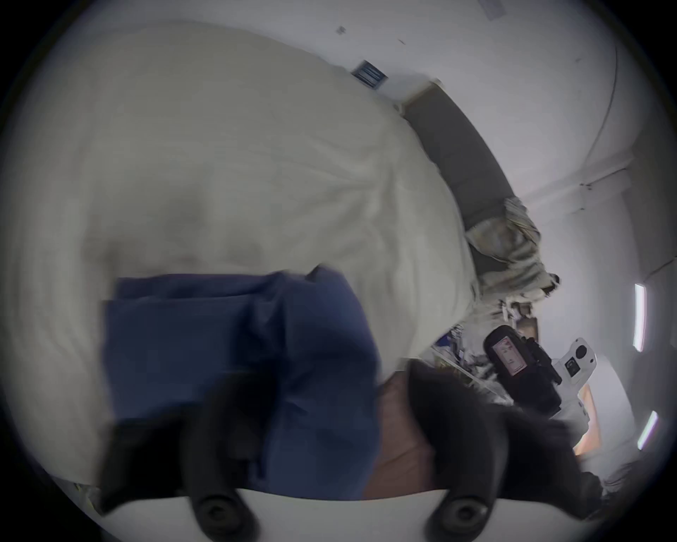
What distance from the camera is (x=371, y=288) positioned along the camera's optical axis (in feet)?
1.078

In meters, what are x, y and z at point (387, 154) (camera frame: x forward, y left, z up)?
(0.528, -0.146, 0.353)

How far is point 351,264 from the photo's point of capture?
0.308 meters

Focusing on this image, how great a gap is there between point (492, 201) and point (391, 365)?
2.537 ft

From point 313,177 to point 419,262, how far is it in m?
0.316

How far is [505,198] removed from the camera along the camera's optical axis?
0.597 metres

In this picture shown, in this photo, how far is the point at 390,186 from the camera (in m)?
0.474

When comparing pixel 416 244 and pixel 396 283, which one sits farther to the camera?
pixel 416 244

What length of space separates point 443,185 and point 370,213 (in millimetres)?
639

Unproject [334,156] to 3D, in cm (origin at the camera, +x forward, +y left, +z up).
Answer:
(34.3, 0.8, 21.8)

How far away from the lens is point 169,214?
0.470 feet

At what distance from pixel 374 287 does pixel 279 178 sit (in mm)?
228

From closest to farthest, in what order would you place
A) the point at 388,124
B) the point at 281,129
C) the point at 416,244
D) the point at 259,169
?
1. the point at 259,169
2. the point at 281,129
3. the point at 416,244
4. the point at 388,124

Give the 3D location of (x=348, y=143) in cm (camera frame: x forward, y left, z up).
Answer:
(39.1, -2.1, 28.6)

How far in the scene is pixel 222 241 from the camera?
181mm

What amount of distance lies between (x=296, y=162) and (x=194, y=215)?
0.175 m

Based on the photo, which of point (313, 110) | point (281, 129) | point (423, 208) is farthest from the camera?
point (423, 208)

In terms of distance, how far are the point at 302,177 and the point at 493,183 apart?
0.813m

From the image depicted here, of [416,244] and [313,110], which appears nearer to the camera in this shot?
[313,110]

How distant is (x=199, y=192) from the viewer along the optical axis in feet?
0.552

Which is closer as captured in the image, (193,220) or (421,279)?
(193,220)

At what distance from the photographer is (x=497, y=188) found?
0.614 m

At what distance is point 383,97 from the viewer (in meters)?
0.894
